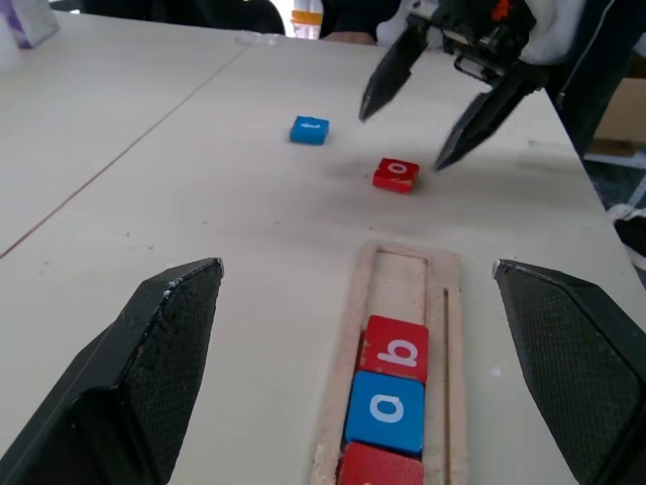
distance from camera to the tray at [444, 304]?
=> 21.6 centimeters
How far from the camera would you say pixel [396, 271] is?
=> 23.3 centimeters
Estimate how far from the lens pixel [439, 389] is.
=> 17.6 centimeters
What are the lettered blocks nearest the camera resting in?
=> A shallow wooden tray.
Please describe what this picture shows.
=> Black gripper fingers frame a white tabletop on which red and blue lettered blocks lie, some in a narrow wooden holder and two loose near a second black gripper.
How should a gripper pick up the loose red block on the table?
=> Grasp it gently by opposite sides.
